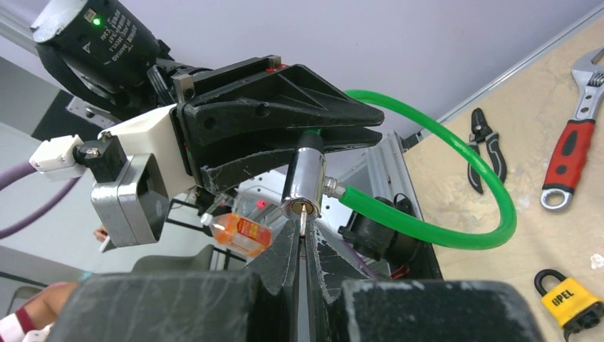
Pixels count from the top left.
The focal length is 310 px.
Q1. If a banner gradually covered the image from the top down, which of the cylinder seen at <303, 189> or the lock would be hidden first?
A1. the cylinder

Q2. If the cylinder seen at <303, 189> were moved halfway toward the lock, would it then be left of the lock in the camera's view?
A2. yes

Q3. Seen from the camera, in which direction would pushing the lock sideways never bring it nearer to the cylinder seen at <303, 189>: left or right?
A3. right

Q4. Under the convention that brightness falls off with distance from the lens in a depth image, which object shows up more brightly, the cylinder seen at <303, 189> or the lock?
A4. the cylinder

Q5. Flicking between left and right images of a stereo camera here, which would appear to jump less: the lock or the cylinder seen at <303, 189>?
A5. the lock

